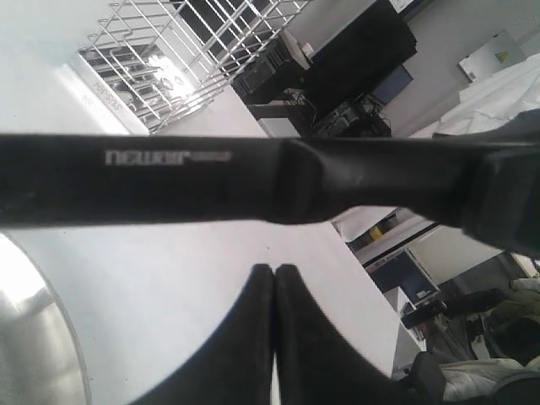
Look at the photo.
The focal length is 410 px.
As for the surface at 272,130 and the surface at 483,338, the farther away is the surface at 483,338.
Comparing how far the surface at 456,57 and the surface at 48,230 are from the camera, the farther is the surface at 456,57.
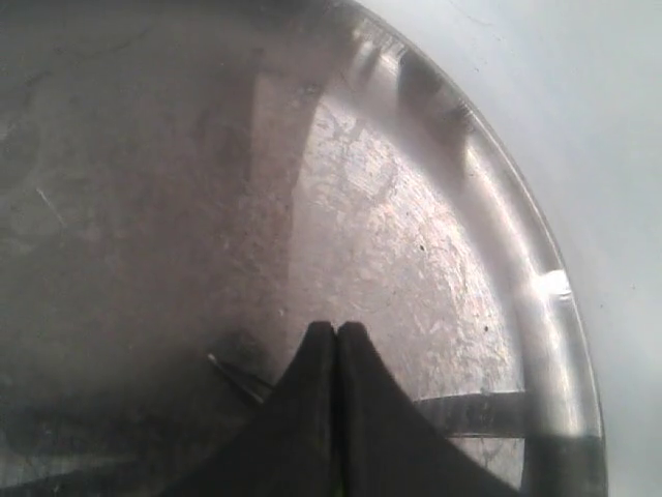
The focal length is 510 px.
As for the surface at 394,35 and the surface at 63,380, the farther away is the surface at 394,35.
Comparing how far the surface at 139,150 and the surface at 615,103 are from the camera, the farther is the surface at 615,103.
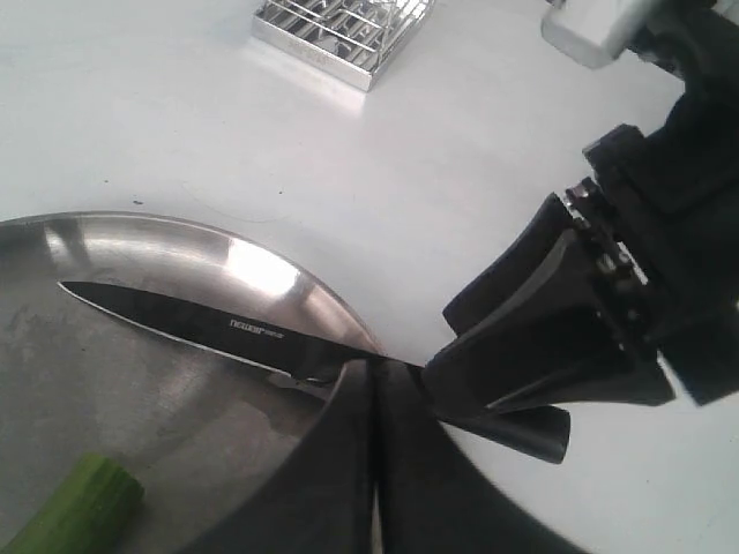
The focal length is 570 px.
As for the surface at 210,120 and the surface at 214,343, the farther away is the surface at 210,120.
Comparing how far the surface at 285,161 and the surface at 304,279 are from the camera, the farther is the surface at 285,161.
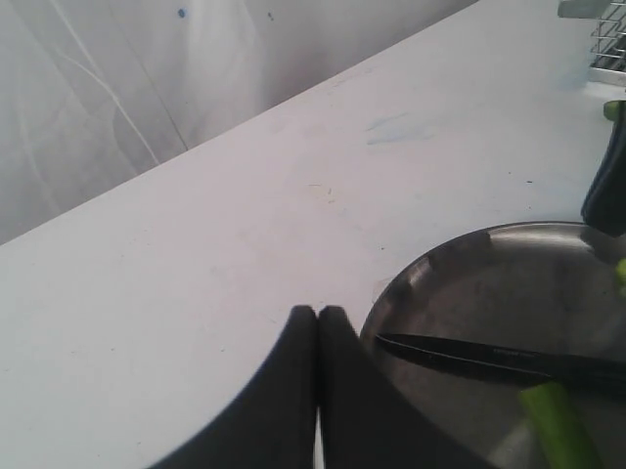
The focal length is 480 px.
As for the surface at 29,360 and the surface at 307,30, the farther away is the surface at 307,30.
Comparing how far the surface at 51,152 and the surface at 490,285 are from the camera, the farther is the surface at 51,152.
